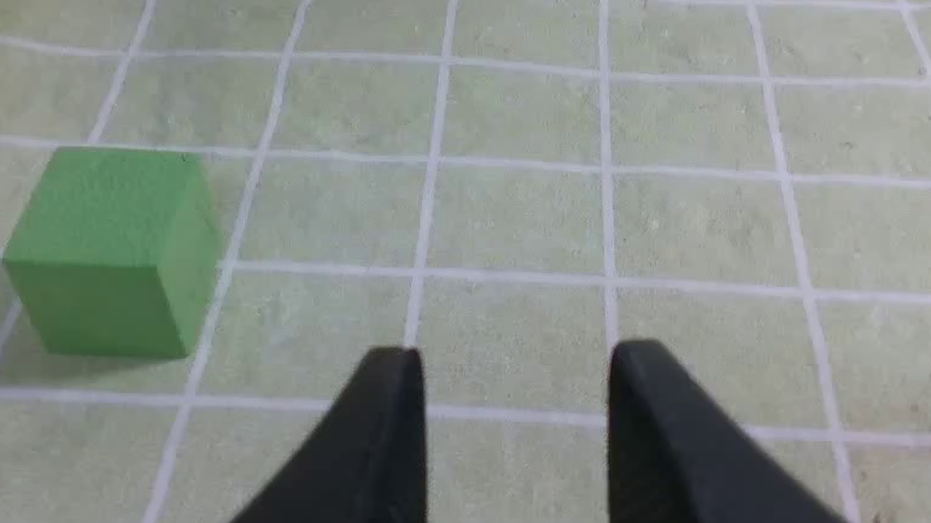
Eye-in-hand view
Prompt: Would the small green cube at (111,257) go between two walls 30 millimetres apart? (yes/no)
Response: no

